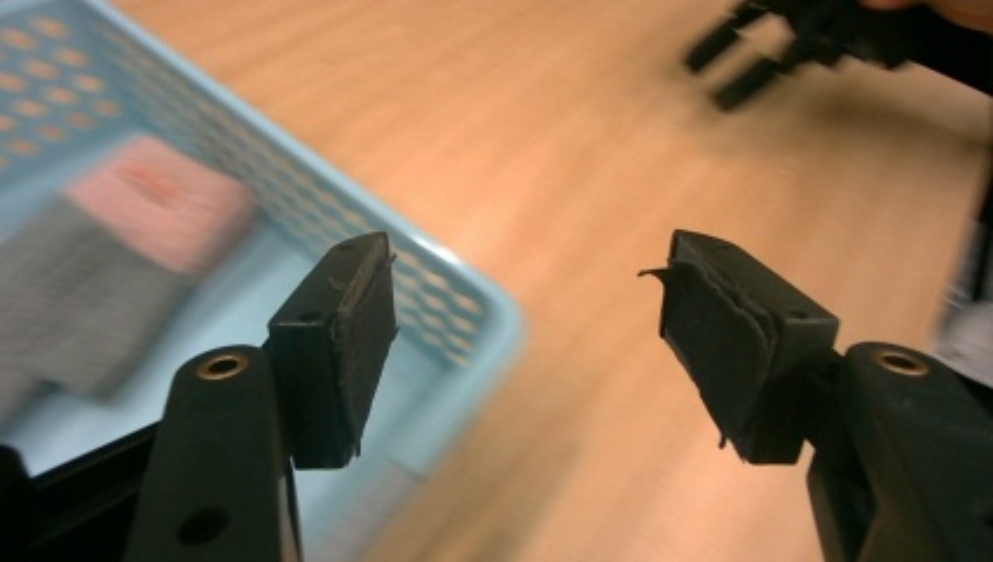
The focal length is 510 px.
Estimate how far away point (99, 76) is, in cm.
27.6
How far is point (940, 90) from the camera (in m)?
0.439
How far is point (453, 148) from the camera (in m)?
0.332
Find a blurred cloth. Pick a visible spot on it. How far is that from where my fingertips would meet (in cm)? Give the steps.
Where the fingertips would meet: pixel (519, 259), depth ~ 10.8 cm
Blurred cloth: pixel (120, 249), depth ~ 23.6 cm
Ahead = object depth - fingertip depth = 23.6 - 10.8 = 12.8 cm
Right of the fingertips ~ -18.1 cm
Down from the fingertips ~ -1.0 cm
Straight-line distance = sqrt(ahead**2 + right**2 + down**2) = sqrt(12.8**2 + (-18.1)**2 + (-1.0)**2) = 22.2 cm
